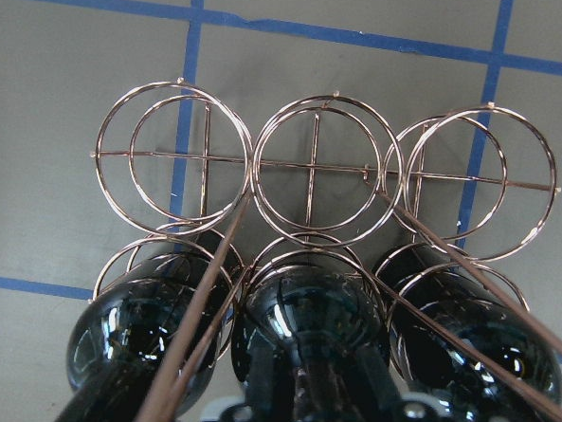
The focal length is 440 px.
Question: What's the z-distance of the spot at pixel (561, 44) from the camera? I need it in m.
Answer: roughly 0.335 m

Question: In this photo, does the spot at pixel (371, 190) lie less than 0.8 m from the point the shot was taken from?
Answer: yes

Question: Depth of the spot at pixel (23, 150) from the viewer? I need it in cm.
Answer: roughly 35.9 cm

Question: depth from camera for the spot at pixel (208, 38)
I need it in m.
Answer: roughly 0.341 m

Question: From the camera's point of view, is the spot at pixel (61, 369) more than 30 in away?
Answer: no

